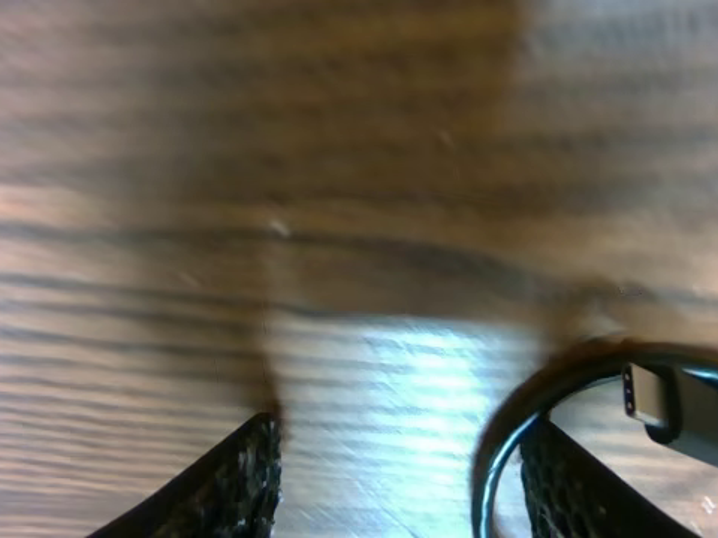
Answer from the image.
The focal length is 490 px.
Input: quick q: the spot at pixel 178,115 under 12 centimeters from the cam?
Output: yes
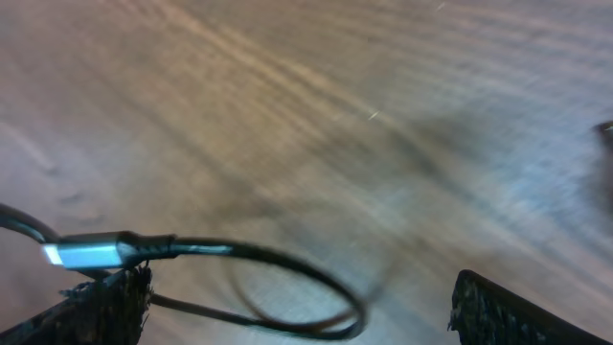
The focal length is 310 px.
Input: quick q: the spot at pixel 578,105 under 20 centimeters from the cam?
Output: yes
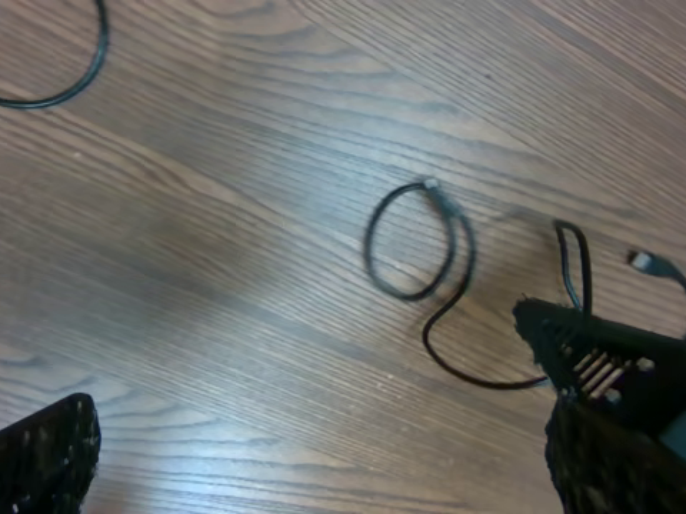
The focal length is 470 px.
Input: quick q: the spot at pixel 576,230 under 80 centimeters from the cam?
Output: yes
